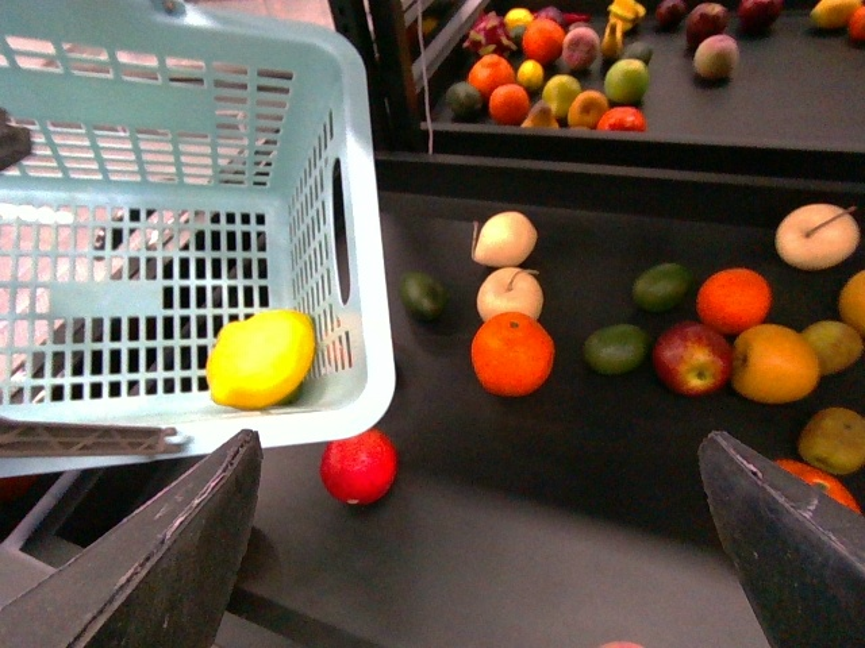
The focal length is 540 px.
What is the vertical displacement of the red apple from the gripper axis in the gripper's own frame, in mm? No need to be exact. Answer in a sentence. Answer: The end-effector-frame vertical offset from the gripper line to the red apple comes out to 293 millimeters down.
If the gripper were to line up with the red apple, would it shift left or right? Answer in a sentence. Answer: Aligning the TCP with the red apple requires a shift to the left.
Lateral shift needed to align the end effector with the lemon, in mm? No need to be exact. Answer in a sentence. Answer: Taken left-right from the claw, the lemon is located 139 millimeters left.
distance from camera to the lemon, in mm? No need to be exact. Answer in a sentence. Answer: The distance from the camera to the lemon is 409 millimeters.
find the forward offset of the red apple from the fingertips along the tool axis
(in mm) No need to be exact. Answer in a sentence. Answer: In the gripper's forward direction, the gap from the tips to the red apple measures 294 millimeters.
